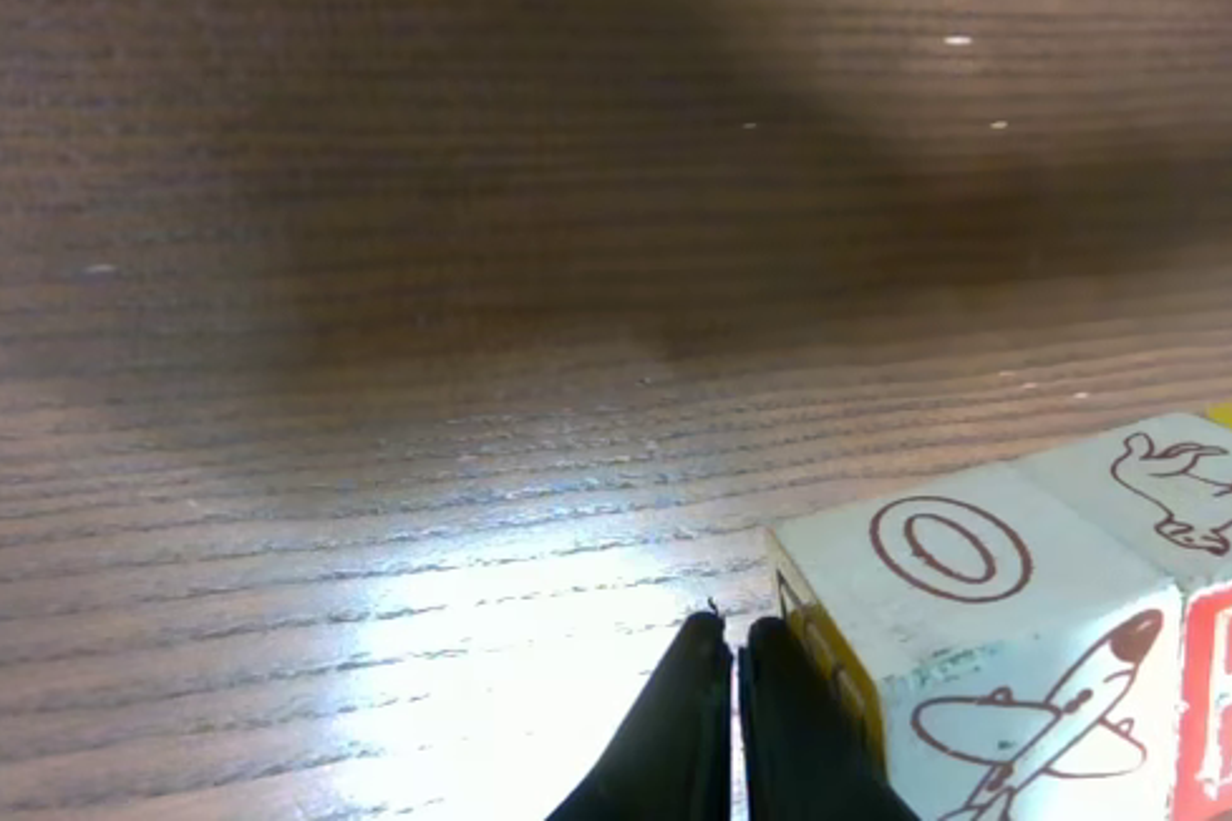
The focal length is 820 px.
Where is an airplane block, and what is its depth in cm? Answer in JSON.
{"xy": [978, 618], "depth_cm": 8.0}
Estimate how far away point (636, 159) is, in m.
0.14
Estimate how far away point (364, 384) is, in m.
0.13
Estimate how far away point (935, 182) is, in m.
0.15
